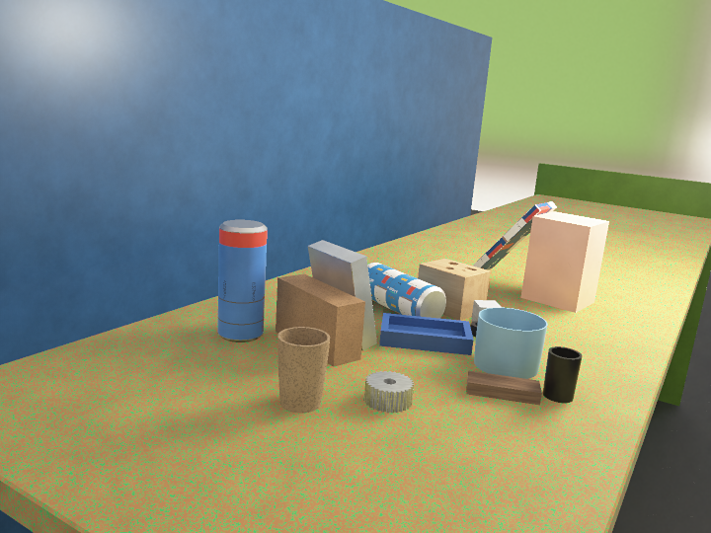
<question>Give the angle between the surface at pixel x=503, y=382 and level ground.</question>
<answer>Roughly 1°.</answer>
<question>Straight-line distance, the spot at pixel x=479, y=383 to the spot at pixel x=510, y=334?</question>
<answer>Roughly 6.9 centimetres.</answer>
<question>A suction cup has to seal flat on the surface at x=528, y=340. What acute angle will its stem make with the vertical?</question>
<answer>Roughly 89°.</answer>
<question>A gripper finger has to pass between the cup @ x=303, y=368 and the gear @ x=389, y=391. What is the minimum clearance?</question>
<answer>Roughly 4.0 centimetres.</answer>
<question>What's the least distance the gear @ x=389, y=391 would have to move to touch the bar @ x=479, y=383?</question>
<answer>Roughly 6.2 centimetres.</answer>
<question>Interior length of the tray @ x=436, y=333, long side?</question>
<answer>Roughly 9.2 centimetres.</answer>
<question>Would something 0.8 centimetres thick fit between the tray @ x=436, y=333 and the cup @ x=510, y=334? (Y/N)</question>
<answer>N.</answer>
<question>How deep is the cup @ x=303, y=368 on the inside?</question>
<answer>Roughly 6.4 centimetres.</answer>
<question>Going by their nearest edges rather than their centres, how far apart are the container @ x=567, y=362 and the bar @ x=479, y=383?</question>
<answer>Roughly 0.5 centimetres.</answer>
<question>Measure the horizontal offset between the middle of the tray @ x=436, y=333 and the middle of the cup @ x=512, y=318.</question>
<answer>Roughly 10.4 centimetres.</answer>
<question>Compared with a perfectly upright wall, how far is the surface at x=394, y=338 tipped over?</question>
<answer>Roughly 0°.</answer>
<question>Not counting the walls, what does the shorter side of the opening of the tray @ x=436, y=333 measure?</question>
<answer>Roughly 4.7 centimetres.</answer>
